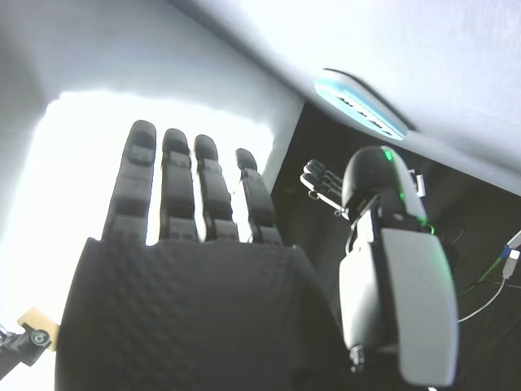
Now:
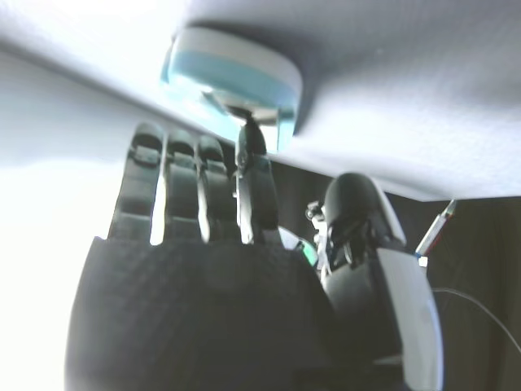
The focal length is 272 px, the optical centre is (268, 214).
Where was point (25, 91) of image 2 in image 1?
[162, 30]
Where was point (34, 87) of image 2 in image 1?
[169, 27]
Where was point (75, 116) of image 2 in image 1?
[195, 58]
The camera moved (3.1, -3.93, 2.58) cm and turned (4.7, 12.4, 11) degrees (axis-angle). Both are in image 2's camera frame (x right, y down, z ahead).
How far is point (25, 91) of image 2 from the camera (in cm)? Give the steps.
In image 1: (162, 30)
Lens distortion: too large to triangulate
Estimated depth ≈ 34.1 cm
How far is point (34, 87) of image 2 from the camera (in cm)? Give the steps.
In image 1: (169, 27)
Lens distortion: too large to triangulate
Estimated depth ≈ 34.9 cm
